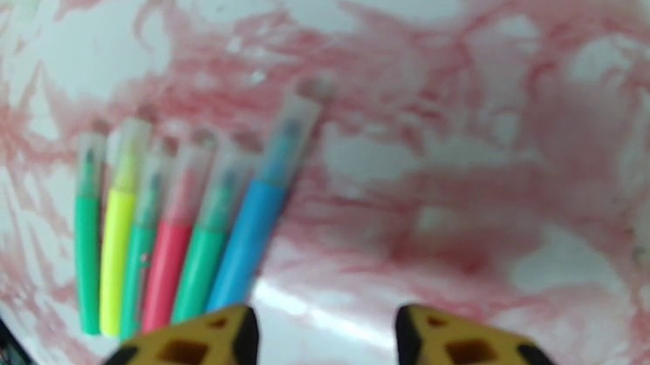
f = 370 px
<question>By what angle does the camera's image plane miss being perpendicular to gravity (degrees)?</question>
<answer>~14°</answer>
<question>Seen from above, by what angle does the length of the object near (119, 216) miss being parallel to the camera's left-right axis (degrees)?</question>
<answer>~74°</answer>
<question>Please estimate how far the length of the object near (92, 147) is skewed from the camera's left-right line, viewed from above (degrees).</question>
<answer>~81°</answer>
